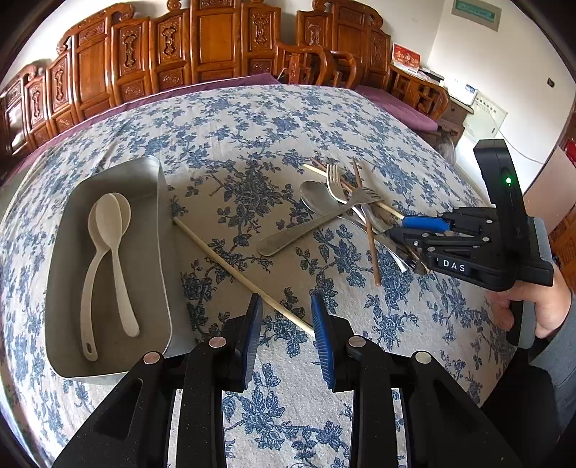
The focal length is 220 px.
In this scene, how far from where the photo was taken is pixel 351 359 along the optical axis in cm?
7.3

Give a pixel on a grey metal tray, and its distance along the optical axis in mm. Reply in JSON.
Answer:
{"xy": [107, 259], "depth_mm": 173}

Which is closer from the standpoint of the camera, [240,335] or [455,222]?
[240,335]

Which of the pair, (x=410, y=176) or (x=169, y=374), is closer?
(x=169, y=374)

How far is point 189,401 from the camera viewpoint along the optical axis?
0.157 feet

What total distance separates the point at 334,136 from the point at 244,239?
267 mm

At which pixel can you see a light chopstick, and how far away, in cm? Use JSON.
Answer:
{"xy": [237, 273], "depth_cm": 18.5}

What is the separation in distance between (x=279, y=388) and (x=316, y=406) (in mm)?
32

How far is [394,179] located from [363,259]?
0.556 feet

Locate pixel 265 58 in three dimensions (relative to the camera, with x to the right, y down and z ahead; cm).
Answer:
(-11.9, -101.6, 88.1)

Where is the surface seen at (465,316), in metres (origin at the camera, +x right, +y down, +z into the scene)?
(0.203, 0.082, 0.183)

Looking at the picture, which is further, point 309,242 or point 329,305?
point 309,242

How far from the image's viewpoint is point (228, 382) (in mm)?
65

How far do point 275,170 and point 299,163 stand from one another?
0.124 ft

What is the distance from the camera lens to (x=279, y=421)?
12.3 cm

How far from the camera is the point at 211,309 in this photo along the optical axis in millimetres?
167

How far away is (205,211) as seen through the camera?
224 mm

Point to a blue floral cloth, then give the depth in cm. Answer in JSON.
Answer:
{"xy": [251, 126], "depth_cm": 34.3}

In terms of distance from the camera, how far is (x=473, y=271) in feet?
0.402

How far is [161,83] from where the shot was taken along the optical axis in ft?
2.552
